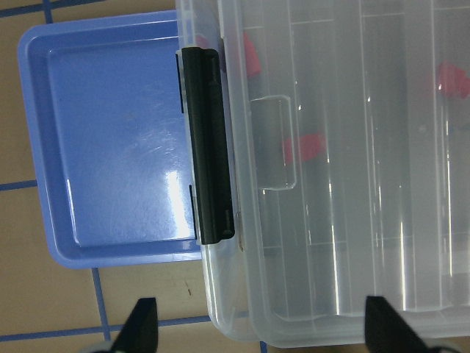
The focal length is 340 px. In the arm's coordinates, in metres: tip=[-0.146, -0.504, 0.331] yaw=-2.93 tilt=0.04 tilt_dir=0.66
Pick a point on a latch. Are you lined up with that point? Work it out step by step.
Latch: at (209, 147)
Where the gripper would land: (254, 189)
Gap right in the image ≈ -0.043 m
Gap up in the image ≈ 0.067 m
Image right, in the arm's axes = (cos(yaw), sin(yaw)) = (cos(-2.93), sin(-2.93)) = (-0.978, -0.210)
Image up, in the arm's axes = (-sin(yaw), cos(yaw)) = (0.210, -0.978)
Move = gap right * image right + gap up * image up = -0.043 * (-0.978, -0.210) + 0.067 * (0.210, -0.978) = (0.056, -0.056) m
New position = tip + move = (-0.146, -0.504) + (0.056, -0.056) = (-0.090, -0.560) m
Distance to move = sqrt(0.056^2 + (-0.056)^2) = 0.079 m
Lined up (within 0.02 m)? 0.079 >= 0.02, so no
